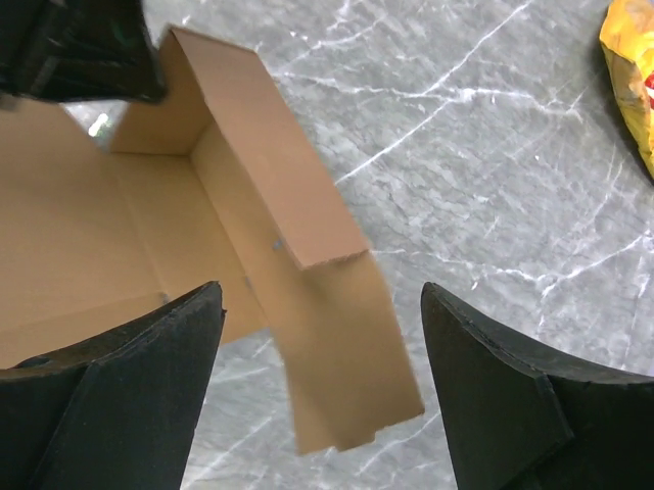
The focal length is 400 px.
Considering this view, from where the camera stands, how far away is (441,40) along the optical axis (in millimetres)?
383

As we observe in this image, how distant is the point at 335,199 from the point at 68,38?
0.14 m

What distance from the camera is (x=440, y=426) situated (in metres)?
0.37

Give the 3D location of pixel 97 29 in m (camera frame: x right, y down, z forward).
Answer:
(-0.102, -0.092, 0.172)

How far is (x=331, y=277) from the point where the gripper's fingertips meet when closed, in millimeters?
73

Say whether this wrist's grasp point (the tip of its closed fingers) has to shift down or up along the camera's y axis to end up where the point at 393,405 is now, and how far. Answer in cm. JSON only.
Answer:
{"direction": "down", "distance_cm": 6.3}

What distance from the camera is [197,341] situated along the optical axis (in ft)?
0.40

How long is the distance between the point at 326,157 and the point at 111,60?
0.600ft

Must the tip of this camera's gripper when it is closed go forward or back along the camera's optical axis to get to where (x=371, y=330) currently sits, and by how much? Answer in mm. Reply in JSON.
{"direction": "forward", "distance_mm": 59}

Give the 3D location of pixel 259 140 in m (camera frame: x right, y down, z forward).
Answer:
(-0.038, -0.052, 0.204)

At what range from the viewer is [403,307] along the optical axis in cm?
36.0

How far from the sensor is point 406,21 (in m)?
0.37

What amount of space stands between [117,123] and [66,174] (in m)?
0.04

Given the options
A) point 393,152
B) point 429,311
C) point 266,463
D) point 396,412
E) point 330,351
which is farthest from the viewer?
point 393,152

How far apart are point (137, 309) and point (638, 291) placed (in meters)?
0.52

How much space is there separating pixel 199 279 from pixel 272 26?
21.9cm

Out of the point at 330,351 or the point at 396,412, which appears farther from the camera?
the point at 330,351

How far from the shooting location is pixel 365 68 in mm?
357

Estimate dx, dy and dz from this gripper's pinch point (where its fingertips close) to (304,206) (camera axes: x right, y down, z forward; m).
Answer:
(-0.010, -0.036, 0.050)

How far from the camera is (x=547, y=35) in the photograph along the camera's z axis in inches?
16.75

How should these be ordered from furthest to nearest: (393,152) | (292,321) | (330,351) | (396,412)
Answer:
(393,152)
(292,321)
(330,351)
(396,412)

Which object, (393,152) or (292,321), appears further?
(393,152)

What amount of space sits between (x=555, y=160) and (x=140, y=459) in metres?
0.46

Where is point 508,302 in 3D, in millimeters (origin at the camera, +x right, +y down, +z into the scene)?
(173, 60, 398)

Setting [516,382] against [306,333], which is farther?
[306,333]

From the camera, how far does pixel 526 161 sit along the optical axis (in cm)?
41.1

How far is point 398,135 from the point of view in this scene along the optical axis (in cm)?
36.5
